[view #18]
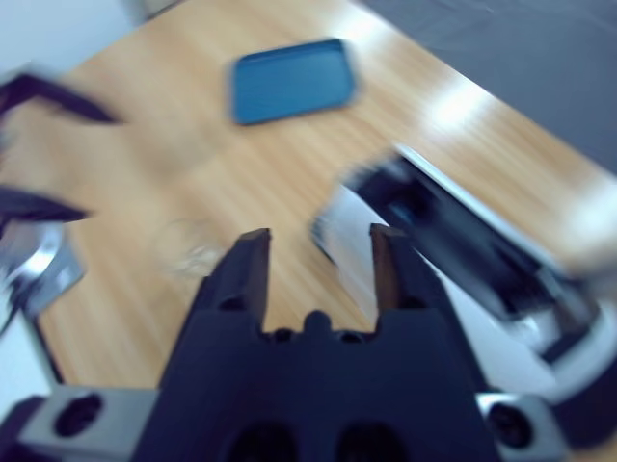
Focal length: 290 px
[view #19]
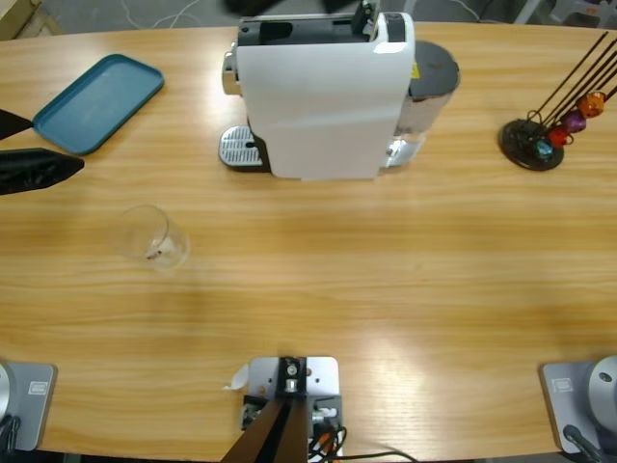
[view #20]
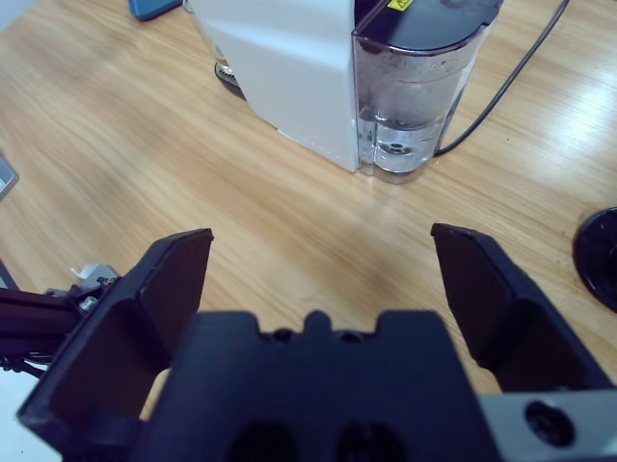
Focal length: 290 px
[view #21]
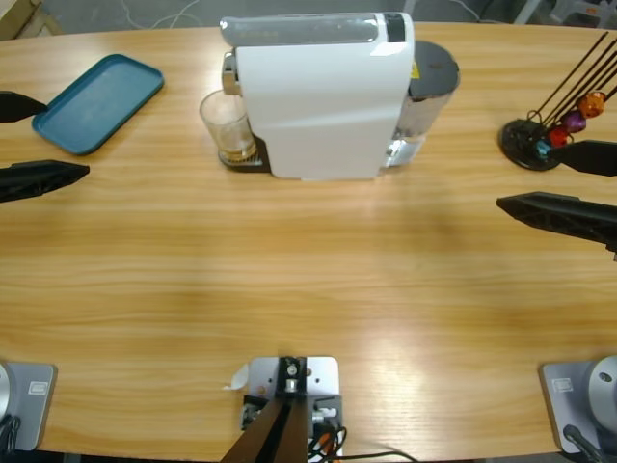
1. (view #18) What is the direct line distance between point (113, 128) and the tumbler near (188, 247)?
~31.1 cm
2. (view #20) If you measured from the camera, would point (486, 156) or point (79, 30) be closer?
Point (486, 156)
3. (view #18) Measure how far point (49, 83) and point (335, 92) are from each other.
~42.1 cm
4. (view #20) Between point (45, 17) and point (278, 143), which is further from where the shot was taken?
Point (45, 17)
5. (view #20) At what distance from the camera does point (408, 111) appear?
~22.7 cm
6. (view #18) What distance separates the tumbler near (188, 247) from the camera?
~45.0 cm
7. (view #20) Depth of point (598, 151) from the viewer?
~30.2 cm
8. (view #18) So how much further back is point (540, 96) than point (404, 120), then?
~88.7 cm
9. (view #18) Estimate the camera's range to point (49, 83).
~21.6 cm
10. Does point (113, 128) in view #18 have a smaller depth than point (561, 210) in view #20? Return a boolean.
False
